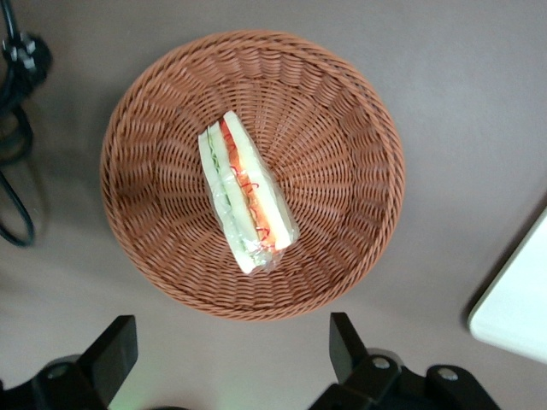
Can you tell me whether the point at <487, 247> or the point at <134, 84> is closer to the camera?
the point at <134, 84>
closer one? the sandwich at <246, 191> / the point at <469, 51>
the sandwich at <246, 191>
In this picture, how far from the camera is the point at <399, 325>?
approx. 0.450 m
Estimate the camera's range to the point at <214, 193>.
approx. 0.295 m
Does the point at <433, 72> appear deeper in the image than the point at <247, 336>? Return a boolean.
false
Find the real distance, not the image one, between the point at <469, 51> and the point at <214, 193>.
approx. 0.290 m
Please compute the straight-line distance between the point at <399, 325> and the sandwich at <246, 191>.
approx. 0.310 m
